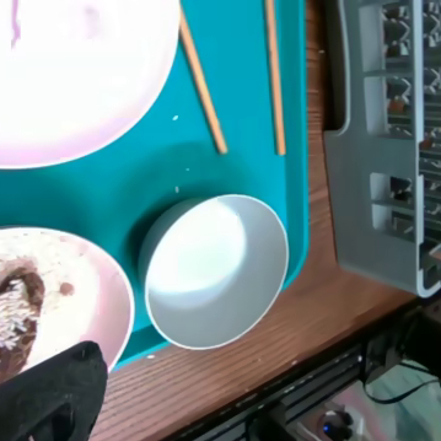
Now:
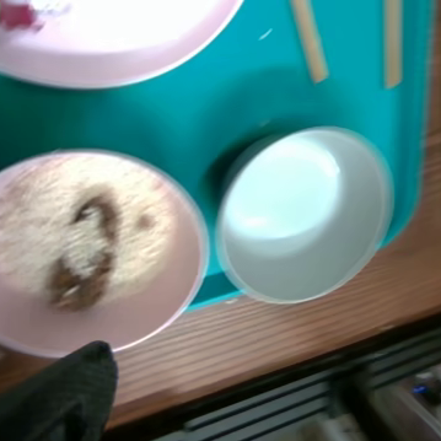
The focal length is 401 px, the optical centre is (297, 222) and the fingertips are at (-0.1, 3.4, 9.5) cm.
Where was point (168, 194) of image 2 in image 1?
[92, 259]
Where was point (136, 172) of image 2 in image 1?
[59, 242]
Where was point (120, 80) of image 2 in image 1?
[48, 160]
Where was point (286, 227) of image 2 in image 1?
[201, 280]
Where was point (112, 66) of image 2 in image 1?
[40, 149]
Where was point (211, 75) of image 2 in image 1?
[130, 152]
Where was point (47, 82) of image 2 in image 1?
out of view
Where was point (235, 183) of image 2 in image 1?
[155, 246]
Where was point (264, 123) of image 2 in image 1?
[178, 190]
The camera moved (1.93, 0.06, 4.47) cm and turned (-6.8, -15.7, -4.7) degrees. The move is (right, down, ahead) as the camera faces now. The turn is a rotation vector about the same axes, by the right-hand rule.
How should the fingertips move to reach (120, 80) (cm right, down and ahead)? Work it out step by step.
Same point in image 1: (48, 160)
Lens distortion: small
Corrected for the turn = (48, 160) rotated by (6.8, 15.7, 4.7) degrees = (184, 106)
Parallax in x = 184 - 120 = 64 px
Pixels from centre = 184 - 297 = -113 px
Depth = (focal length * move right - pixels from centre * move ahead) / parallax = (401 * 1.93 - (-113) * 4.47) / 64 = (773.93 - (-505.11)) / 64 = 1279.04 / 64 = 20.0 cm
Right of the camera = (x - centre x) * depth / focal length = (120 - 297) * 20.0 / 401 = -8.8 cm
Down from the camera = (y - centre y) * depth / focal length = (80 - 222) * 20.0 / 401 = -7.1 cm
From the fingertips = (right, down, depth) - fingertips = (-8.8, -7.1, 20.0) - (-0.1, 3.4, 9.5) = (-8.7, -10.5, 10.5) cm
Between the fingers? no
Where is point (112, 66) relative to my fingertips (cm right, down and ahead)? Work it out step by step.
Same point in image 1: (40, 149)
Lens distortion: small
Corrected for the turn = (40, 149) rotated by (6.8, 15.7, 4.7) degrees = (177, 95)
Parallax in x = 177 - 112 = 65 px
Pixels from centre = 177 - 297 = -120 px
Depth = (focal length * move right - pixels from centre * move ahead) / parallax = (401 * 1.93 - (-120) * 4.47) / 65 = (773.93 - (-536.4)) / 65 = 1310.33 / 65 = 20.2 cm
Right of the camera = (x - centre x) * depth / focal length = (112 - 297) * 20.2 / 401 = -9.3 cm
Down from the camera = (y - centre y) * depth / focal length = (66 - 222) * 20.2 / 401 = -7.9 cm
From the fingertips = (right, down, depth) - fingertips = (-9.3, -7.9, 20.2) - (-0.1, 3.4, 9.5) = (-9.2, -11.3, 10.7) cm
Between the fingers? no
